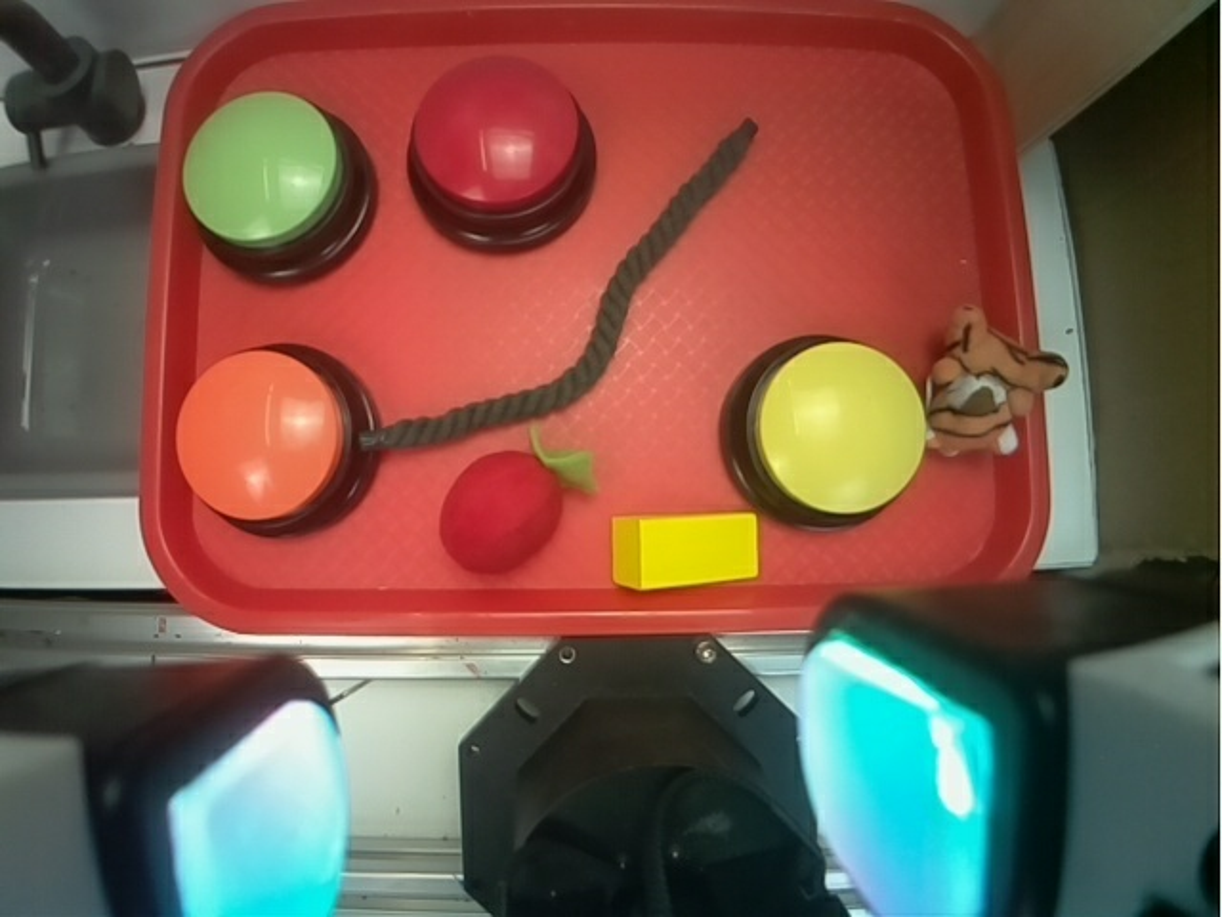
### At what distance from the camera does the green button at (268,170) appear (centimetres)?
26 cm.

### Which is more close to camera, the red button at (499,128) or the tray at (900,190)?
The red button.

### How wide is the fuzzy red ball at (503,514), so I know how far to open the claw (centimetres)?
5 cm.

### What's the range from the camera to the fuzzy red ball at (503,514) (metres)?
0.25 m.

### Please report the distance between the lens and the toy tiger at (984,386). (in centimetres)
26 cm.

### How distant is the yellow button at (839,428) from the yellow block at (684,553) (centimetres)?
8 cm.

